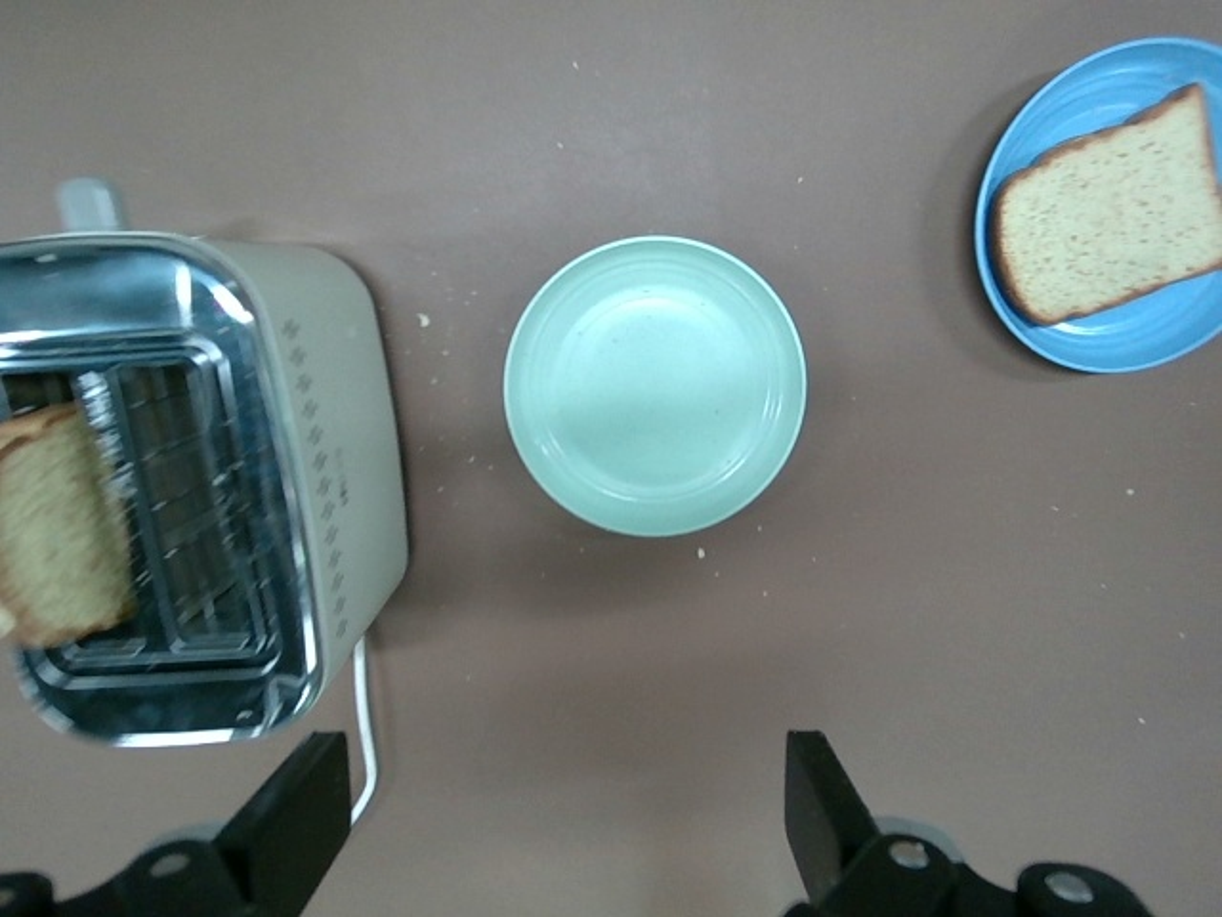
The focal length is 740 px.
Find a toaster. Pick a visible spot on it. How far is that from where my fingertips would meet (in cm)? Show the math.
Where the fingertips would meet: at (571, 746), depth: about 16.4 cm
Toaster: at (222, 363), depth: about 32.6 cm
Ahead = object depth - fingertip depth = 32.6 - 16.4 = 16.2 cm
Right of the fingertips: about -16.5 cm
Down from the fingertips: about -10.8 cm
Distance = sqrt(ahead^2 + right^2 + down^2) = sqrt(16.2^2 + (-16.5)^2 + (-10.8)^2) = 25.5 cm
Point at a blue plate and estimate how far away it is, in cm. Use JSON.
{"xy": [1117, 81], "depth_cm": 45.6}
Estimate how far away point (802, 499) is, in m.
0.533
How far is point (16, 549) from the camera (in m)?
0.314
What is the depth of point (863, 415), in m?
0.518
